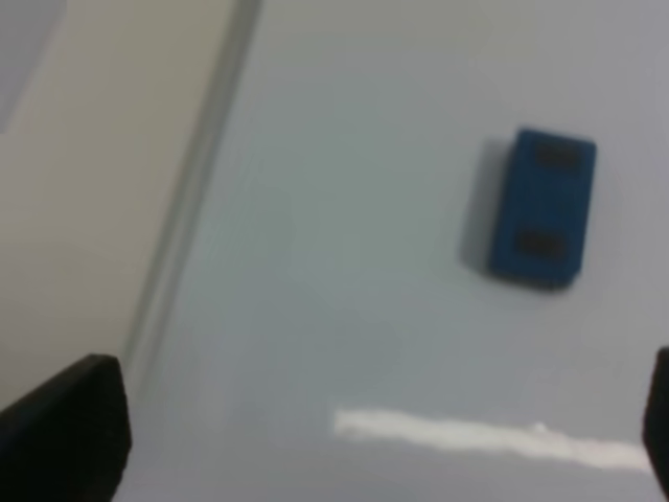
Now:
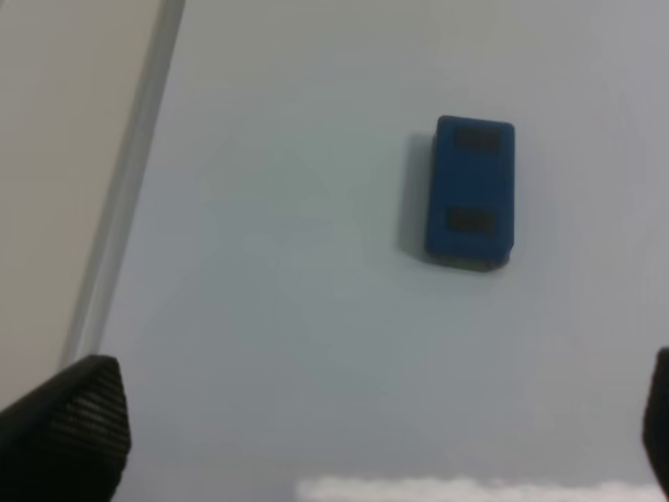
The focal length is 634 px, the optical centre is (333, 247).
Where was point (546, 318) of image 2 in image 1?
[604, 348]
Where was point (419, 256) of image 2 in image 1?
[483, 272]
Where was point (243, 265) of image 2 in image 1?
[307, 264]
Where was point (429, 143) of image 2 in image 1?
[504, 152]
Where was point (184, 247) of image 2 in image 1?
[252, 240]
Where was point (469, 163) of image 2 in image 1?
[545, 182]
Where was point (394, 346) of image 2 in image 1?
[448, 361]
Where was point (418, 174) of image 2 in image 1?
[490, 184]
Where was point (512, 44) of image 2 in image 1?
[605, 48]
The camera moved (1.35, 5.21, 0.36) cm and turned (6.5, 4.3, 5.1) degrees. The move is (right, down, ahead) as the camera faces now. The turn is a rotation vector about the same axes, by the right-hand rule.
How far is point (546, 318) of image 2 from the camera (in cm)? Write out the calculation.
Match in image 1: (604, 348)
Lens distortion: small
Without the rotation = (604, 348) rotated by (-6.5, -4.3, -5.1) degrees = (566, 397)
Shift in y = 397 - 318 = 79 px
Pixels from centre = 397 - 247 = 150 px
Depth = (focal length · move down - pixels from centre · move ahead) / shift = (634 · 5.21 - 150 · 0.36) / 79 = (3303.14 - 54) / 79 = 3249.14 / 79 = 41.1 cm
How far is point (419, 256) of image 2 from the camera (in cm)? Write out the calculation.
Match in image 1: (483, 272)
Lens distortion: small
Without the rotation = (483, 272) rotated by (-6.5, -4.3, -5.1) degrees = (440, 332)
Shift in y = 332 - 256 = 76 px
Pixels from centre = 332 - 247 = 85 px
Depth = (focal length · move down - pixels from centre · move ahead) / shift = (634 · 5.21 - 85 · 0.36) / 76 = (3303.14 - 30.6) / 76 = 3272.54 / 76 = 43.1 cm
